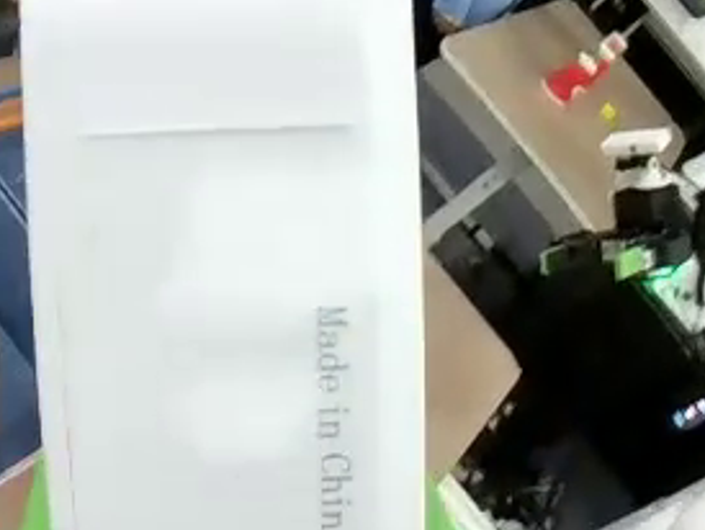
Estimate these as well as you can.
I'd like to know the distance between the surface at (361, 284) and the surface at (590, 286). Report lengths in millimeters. 2088
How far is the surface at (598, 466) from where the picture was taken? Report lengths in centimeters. 278.1
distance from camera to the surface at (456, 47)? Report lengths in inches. 79.6
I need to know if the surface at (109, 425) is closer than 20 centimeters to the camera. yes
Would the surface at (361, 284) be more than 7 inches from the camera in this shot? no
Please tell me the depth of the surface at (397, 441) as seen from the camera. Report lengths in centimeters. 10.4
